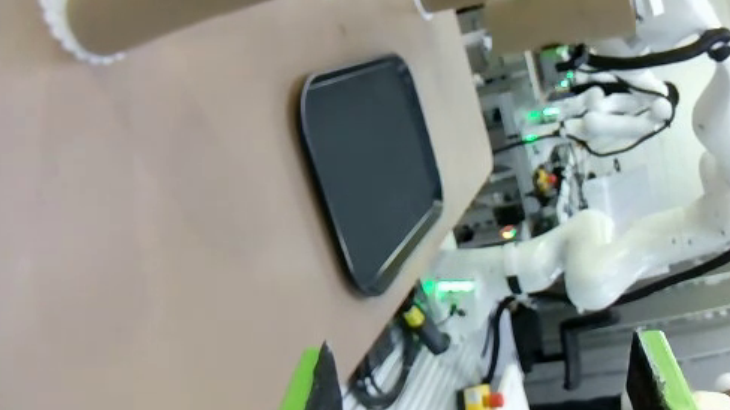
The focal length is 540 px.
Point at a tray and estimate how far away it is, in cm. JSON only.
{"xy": [371, 168], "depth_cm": 68.4}
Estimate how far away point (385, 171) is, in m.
0.72
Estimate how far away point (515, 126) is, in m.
2.75
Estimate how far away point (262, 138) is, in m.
0.49
